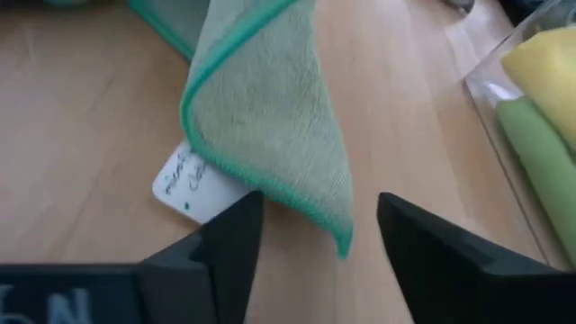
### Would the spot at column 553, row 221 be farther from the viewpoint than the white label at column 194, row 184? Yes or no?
yes

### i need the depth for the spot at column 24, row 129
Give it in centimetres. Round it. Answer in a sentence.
From where the picture was taken, the spot at column 24, row 129 is about 10 cm away.

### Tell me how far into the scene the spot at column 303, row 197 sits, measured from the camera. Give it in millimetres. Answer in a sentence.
In this image, the depth of the spot at column 303, row 197 is roughly 104 mm.

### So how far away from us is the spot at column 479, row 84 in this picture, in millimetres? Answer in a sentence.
In camera coordinates, the spot at column 479, row 84 has a depth of 287 mm.

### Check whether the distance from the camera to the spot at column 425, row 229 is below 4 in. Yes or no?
yes

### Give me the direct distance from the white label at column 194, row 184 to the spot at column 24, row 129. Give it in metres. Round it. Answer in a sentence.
The spot at column 24, row 129 lies at a distance from the white label at column 194, row 184 of about 0.06 m.

